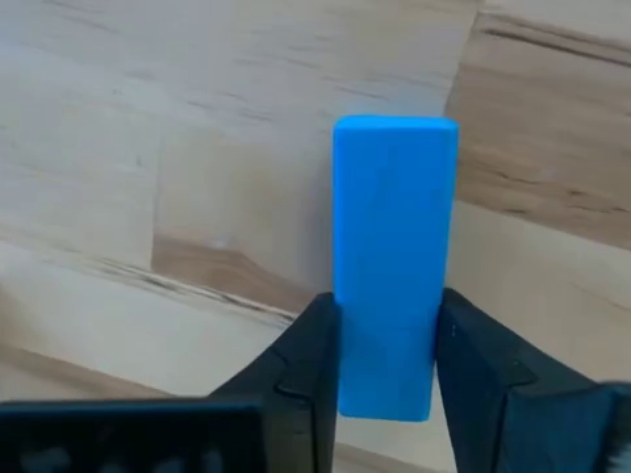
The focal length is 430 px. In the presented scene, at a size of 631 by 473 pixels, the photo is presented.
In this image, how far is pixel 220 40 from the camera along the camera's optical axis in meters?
0.082

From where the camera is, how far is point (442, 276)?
8.5 centimetres

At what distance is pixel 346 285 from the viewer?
8.7cm

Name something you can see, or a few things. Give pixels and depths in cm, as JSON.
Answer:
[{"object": "blue bar-shaped block", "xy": [395, 237], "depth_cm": 8.3}]

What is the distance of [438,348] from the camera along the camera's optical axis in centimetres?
8.3

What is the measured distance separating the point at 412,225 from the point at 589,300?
0.048 meters

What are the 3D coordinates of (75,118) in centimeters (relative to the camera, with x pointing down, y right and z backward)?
(-2.4, -5.0, -9.2)

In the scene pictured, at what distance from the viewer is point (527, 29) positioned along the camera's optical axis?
74mm

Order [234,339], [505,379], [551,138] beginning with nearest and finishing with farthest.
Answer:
[505,379] < [551,138] < [234,339]

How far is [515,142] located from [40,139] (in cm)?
9.9

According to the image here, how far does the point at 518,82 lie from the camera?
0.255ft

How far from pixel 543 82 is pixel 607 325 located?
0.193 feet

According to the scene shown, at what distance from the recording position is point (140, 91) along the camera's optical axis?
8.8cm

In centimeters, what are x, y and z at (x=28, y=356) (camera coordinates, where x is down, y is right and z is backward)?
(3.3, -7.8, -12.0)

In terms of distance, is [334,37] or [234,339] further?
[234,339]

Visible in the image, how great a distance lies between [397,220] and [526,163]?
0.095 ft

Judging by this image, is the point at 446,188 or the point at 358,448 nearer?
the point at 446,188

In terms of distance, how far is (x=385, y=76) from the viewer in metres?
0.081
